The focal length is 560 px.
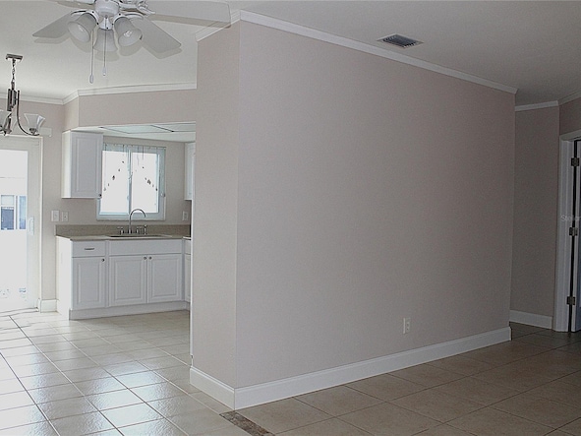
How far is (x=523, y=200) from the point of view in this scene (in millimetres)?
6369

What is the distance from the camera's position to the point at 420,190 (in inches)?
183

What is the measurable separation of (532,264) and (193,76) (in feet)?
13.8

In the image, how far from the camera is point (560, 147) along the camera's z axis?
5973 mm

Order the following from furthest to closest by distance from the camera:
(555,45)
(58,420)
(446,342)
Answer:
(446,342), (555,45), (58,420)

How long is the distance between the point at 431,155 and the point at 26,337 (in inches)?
162

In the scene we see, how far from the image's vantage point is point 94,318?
6.29 m

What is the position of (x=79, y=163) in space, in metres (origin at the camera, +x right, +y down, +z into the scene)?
(-2.47, -0.63, 6.48)

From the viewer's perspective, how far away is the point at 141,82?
220 inches

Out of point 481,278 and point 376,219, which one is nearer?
point 376,219

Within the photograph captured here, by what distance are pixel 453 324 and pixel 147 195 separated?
172 inches

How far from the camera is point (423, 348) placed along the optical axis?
4681 mm

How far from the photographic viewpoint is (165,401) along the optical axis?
12.0 feet

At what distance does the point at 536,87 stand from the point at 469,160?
3.55 ft

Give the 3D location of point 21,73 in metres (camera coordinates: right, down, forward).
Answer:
(-2.56, -1.37, 5.26)

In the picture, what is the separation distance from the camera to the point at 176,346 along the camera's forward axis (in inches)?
199

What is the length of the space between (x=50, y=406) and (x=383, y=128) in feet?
9.98

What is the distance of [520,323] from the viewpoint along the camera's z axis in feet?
20.9

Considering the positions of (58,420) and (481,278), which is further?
(481,278)

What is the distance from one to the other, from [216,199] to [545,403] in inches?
102

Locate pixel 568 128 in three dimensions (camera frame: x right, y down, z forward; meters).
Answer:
(2.89, -0.93, 5.84)

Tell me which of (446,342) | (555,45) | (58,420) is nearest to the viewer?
(58,420)

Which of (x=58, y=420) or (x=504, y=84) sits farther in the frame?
(x=504, y=84)
